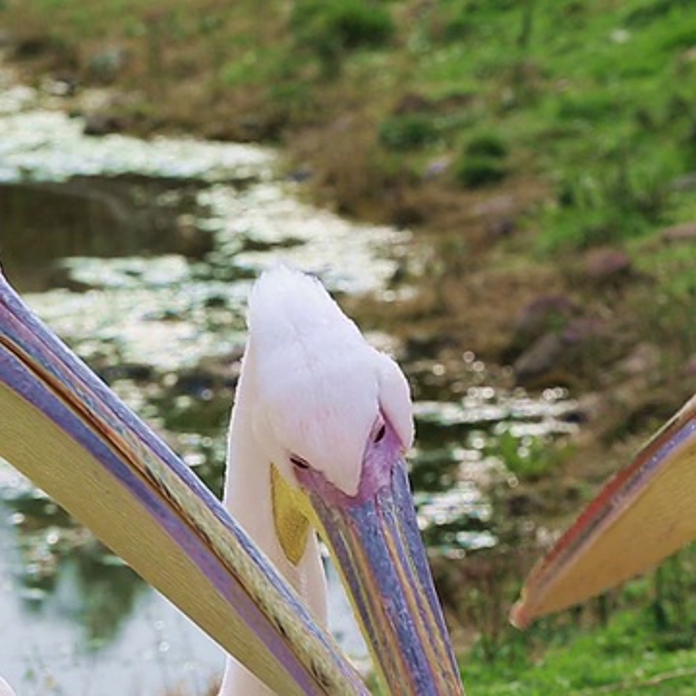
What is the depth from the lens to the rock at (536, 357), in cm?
1025.0
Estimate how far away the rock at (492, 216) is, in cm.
1268.0
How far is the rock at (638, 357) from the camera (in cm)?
948.4
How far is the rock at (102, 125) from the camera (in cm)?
1742.2
